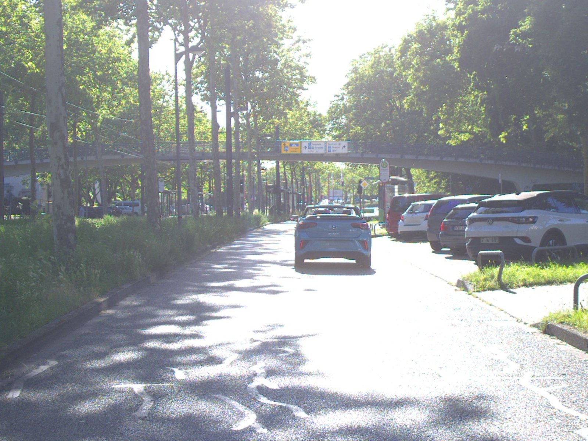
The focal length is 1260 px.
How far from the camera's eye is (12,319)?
12.0 meters

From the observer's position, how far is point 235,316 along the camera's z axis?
16505 millimetres

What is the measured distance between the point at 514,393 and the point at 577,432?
1.57m

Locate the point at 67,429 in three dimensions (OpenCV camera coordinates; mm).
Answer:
(-1508, 1384, 8401)

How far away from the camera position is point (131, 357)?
12098 millimetres

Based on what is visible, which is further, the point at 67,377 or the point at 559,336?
the point at 559,336

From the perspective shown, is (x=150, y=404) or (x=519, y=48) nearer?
(x=150, y=404)

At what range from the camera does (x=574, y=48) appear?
32.1 meters

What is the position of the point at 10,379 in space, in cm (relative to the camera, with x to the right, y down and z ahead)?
(-239, 134, 1066)

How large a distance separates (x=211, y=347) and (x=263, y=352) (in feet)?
2.40

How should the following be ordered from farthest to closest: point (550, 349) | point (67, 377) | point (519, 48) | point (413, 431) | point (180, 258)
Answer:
point (519, 48)
point (180, 258)
point (550, 349)
point (67, 377)
point (413, 431)

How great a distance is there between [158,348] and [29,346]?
5.14 feet

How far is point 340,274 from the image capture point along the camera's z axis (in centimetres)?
2633

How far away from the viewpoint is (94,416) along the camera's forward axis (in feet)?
29.1

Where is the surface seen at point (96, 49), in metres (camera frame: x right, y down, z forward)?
(-10.63, -9.16, 67.91)

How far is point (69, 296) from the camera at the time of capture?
16145 mm

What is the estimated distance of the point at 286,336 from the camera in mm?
14227

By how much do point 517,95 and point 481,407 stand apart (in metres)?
39.8

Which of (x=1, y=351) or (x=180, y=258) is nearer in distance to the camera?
(x=1, y=351)

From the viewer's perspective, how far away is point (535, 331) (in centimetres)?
1507

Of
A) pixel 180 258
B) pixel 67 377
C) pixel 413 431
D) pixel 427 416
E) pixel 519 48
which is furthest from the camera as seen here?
pixel 519 48

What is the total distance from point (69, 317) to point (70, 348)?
154cm

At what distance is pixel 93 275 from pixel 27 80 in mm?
51620
